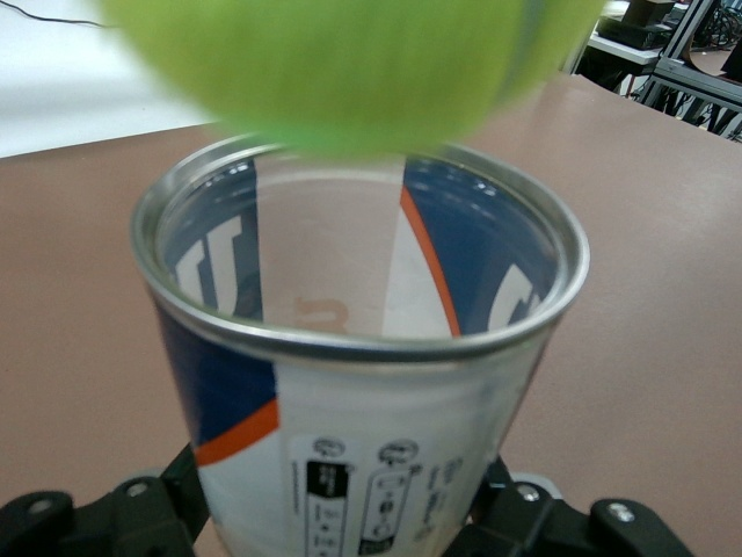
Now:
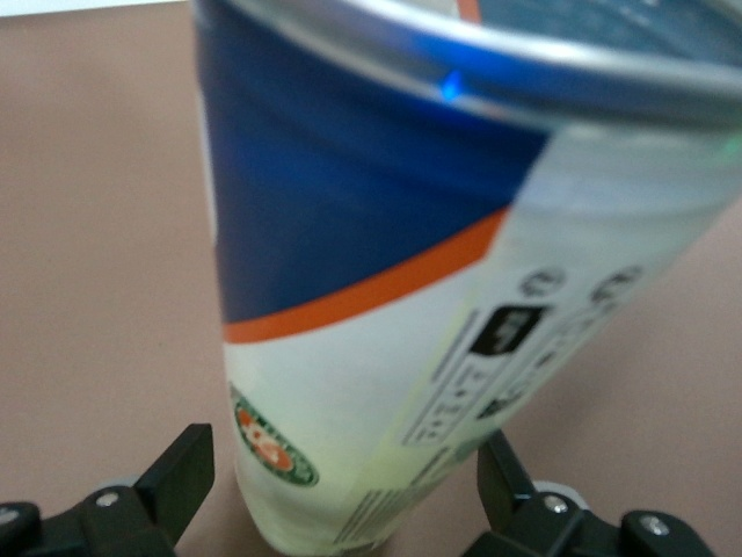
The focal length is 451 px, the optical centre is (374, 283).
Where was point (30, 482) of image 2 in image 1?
out of view
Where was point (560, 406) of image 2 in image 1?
hidden
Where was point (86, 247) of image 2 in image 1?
[120, 365]
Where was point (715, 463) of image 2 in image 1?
out of view
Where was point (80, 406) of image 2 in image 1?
hidden
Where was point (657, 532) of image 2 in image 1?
on the gripper
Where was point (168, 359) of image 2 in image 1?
hidden
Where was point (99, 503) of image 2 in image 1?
on the gripper
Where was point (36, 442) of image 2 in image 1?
out of view
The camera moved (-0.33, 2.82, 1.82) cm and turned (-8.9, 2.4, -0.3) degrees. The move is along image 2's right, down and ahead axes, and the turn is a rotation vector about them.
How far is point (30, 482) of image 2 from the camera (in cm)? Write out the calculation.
Match in image 1: out of view, so can't triangulate
Estimated depth ≈ 18.3 cm
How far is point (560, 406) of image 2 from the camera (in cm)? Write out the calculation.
Match in image 1: hidden, so can't triangulate
Estimated depth ≈ 25.4 cm
